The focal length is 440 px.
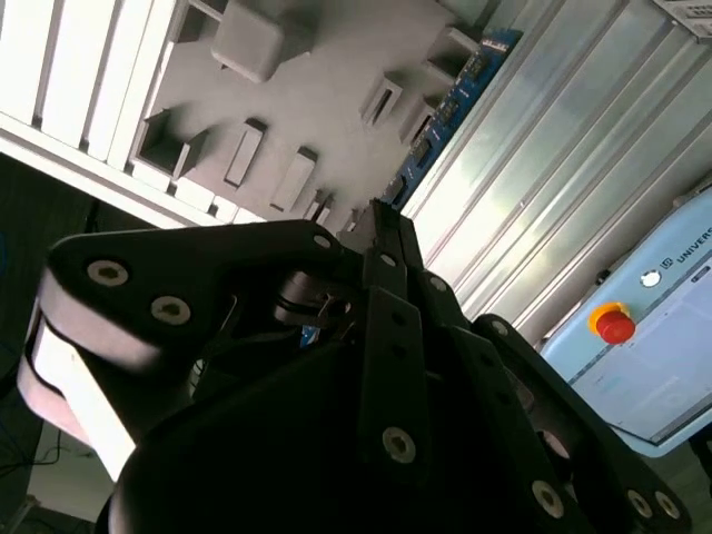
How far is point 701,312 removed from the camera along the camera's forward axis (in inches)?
15.81

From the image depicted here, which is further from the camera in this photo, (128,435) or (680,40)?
(680,40)

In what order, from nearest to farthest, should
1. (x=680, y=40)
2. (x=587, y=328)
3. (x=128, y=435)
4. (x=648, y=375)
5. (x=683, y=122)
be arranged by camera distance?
(x=128, y=435), (x=680, y=40), (x=683, y=122), (x=587, y=328), (x=648, y=375)

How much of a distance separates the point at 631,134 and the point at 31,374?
41.5 centimetres

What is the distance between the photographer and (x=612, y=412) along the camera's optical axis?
18.29 inches

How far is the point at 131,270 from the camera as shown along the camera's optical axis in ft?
0.26

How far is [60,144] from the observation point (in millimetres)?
377

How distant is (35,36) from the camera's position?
0.34 meters

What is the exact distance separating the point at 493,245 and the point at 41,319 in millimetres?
382

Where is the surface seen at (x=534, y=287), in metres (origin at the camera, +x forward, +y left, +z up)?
(0.430, -0.176, -0.024)

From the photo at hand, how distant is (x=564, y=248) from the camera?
1.339 feet

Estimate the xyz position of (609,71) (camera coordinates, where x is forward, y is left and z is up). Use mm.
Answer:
(333, -194, 146)

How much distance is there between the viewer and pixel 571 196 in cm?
38.3

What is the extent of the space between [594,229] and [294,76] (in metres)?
0.29

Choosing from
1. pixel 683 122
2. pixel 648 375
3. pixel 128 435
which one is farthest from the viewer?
pixel 648 375

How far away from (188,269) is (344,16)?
0.29 m

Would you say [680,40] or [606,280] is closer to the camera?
[680,40]

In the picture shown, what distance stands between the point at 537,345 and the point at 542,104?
0.766 ft

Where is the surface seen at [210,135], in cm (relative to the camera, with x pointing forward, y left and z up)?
(36.2, 11.8, 10.5)

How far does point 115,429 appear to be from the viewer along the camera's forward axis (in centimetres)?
6.7

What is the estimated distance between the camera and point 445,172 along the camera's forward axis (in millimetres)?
377

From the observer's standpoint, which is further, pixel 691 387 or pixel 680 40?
pixel 691 387

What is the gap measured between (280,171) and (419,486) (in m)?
0.34
